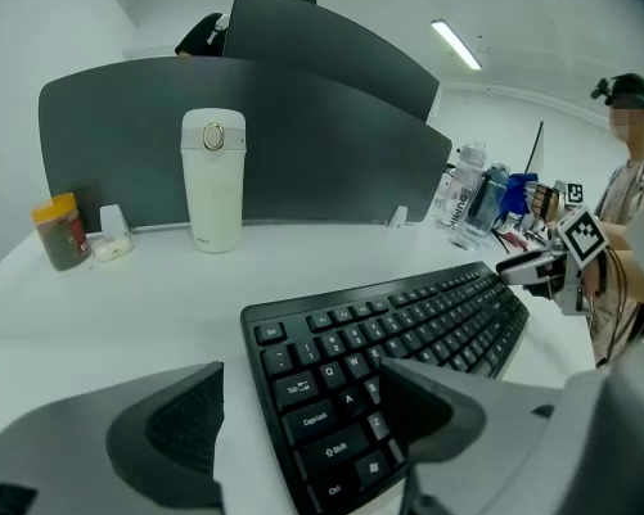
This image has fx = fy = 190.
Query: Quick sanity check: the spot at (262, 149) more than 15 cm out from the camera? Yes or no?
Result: yes
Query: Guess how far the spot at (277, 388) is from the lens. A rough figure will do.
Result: around 9 cm
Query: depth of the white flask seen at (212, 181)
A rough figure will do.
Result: around 18 cm
